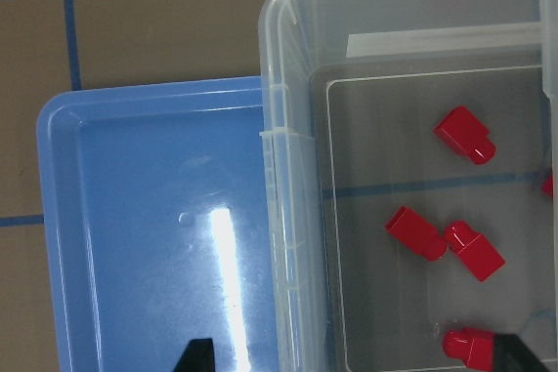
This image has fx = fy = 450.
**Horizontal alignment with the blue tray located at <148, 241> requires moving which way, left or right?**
I'd say left.

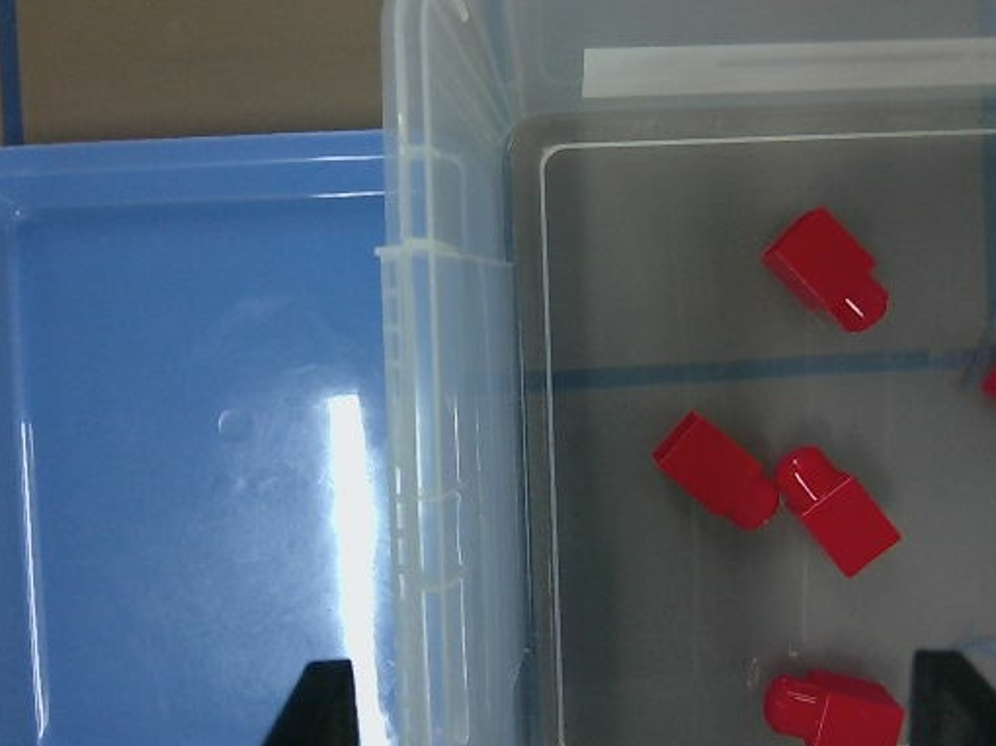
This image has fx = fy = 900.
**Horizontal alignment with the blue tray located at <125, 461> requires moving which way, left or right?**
I'd say left.

